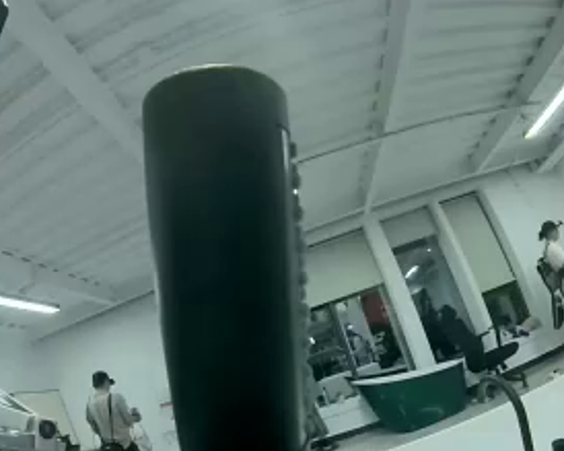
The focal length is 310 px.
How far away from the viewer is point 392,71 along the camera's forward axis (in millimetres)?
2140

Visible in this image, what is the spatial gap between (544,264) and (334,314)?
2.512 m

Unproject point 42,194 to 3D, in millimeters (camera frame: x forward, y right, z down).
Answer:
(2018, -1761, -318)

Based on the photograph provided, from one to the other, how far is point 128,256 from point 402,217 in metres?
3.428

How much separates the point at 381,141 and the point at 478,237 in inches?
86.64

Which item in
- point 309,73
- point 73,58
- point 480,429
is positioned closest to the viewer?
point 480,429

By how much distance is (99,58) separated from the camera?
4.844ft

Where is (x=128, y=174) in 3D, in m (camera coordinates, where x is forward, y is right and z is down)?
(2.262, -1.143, -0.426)

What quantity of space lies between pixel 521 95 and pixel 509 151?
1.291 metres

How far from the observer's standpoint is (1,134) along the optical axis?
1487 mm

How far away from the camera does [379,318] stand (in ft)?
11.973

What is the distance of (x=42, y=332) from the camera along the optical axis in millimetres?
3678

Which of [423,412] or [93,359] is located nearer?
[423,412]

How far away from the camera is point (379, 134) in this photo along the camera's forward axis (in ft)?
8.967

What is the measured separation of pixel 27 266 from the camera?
2.549m

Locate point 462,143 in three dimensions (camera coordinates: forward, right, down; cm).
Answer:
(345.4, 207.2, -103.5)

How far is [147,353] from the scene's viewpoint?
3536mm

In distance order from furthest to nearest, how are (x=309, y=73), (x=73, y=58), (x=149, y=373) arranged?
(x=149, y=373) → (x=309, y=73) → (x=73, y=58)

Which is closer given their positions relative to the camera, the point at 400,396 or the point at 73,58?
the point at 73,58

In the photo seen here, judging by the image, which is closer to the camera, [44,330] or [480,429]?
[480,429]

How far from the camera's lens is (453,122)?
9.949 ft

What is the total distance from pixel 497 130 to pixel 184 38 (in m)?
3.297

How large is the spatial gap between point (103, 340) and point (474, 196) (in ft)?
17.975
